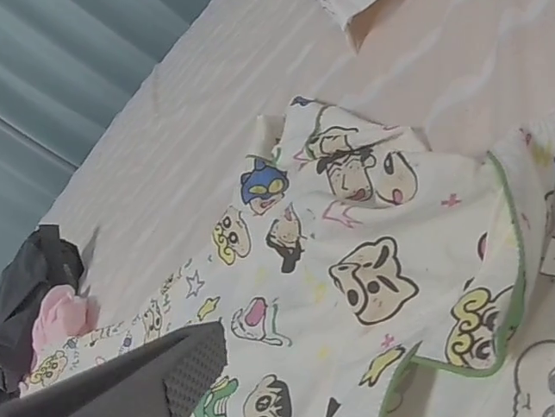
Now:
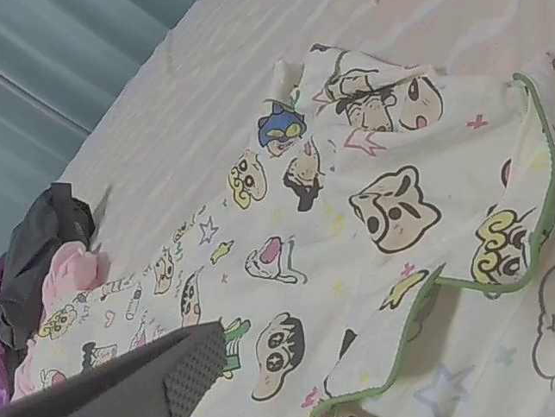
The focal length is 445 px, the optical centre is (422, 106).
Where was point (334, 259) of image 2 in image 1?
[317, 326]
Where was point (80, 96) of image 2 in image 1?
[70, 131]
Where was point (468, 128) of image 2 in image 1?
[442, 206]
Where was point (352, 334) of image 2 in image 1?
[336, 403]
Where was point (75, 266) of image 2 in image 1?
[64, 311]
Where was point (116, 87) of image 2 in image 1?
[105, 120]
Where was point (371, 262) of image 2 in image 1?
[352, 332]
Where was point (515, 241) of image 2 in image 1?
[488, 322]
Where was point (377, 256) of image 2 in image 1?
[357, 327]
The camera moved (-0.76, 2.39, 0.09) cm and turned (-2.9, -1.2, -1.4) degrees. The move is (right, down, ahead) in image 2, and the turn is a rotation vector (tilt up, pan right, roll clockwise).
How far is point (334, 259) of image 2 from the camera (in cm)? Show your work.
Same point in image 1: (317, 326)
Lens distortion: too large to triangulate
Depth by eye ≈ 22.7 cm
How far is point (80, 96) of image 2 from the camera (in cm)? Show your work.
Same point in image 1: (70, 131)
Lens distortion: too large to triangulate
Depth by eye ≈ 141.0 cm
